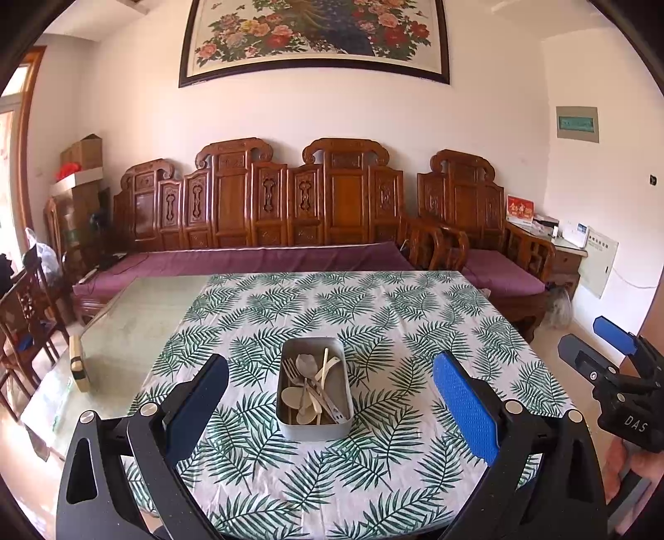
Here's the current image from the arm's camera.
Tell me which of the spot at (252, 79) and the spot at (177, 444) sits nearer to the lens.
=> The spot at (177, 444)
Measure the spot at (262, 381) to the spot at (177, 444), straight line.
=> 0.44 m
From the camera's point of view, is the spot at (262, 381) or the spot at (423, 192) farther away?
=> The spot at (423, 192)
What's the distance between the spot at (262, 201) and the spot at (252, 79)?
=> 0.84 m
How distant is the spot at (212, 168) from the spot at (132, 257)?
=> 0.83 m
